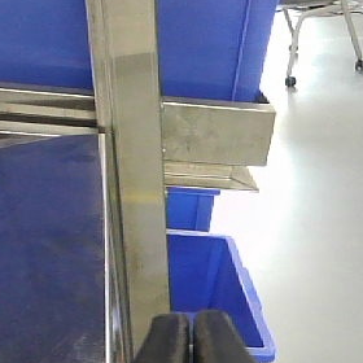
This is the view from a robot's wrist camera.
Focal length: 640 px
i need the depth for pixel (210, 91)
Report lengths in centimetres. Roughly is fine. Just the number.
75
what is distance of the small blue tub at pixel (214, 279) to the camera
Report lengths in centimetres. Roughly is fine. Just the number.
127
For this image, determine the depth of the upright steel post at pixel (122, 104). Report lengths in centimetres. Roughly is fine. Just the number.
63
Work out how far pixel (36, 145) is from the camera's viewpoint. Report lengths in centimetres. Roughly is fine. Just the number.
62
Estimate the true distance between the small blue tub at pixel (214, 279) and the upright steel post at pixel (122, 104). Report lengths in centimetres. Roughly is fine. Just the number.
70
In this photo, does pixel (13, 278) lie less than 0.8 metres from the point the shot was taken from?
yes
